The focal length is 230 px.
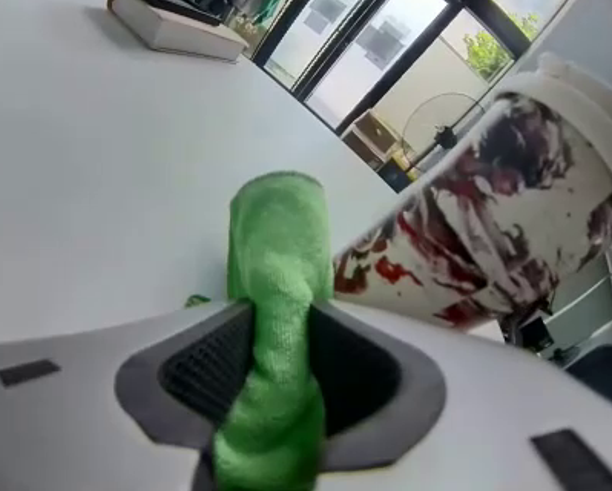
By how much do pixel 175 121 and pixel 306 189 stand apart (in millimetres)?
156

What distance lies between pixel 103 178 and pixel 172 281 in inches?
3.09

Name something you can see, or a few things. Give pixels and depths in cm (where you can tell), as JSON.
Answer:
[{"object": "cloth", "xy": [276, 233], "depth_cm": 10.9}, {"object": "cup", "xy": [505, 218]}]

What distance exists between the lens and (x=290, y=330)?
10.0cm

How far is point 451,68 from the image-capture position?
6.522 ft

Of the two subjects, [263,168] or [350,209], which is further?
[350,209]

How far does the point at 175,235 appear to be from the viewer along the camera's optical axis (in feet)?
0.422

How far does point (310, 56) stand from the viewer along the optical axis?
2340 millimetres

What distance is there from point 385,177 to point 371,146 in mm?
400

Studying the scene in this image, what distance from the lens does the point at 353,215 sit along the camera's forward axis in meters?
0.309

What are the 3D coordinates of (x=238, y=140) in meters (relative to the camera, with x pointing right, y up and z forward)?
(-0.073, 0.111, 0.224)

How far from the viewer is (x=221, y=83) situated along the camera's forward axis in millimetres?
266

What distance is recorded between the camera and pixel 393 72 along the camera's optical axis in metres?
2.190

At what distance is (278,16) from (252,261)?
3.489 m

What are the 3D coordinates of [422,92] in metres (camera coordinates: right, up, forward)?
(1.473, 1.744, 2.256)

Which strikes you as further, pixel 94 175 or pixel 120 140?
pixel 120 140

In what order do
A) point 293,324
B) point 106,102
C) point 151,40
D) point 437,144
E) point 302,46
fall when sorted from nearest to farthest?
point 293,324 < point 106,102 < point 151,40 < point 437,144 < point 302,46

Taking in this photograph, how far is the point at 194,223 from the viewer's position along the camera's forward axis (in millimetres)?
142
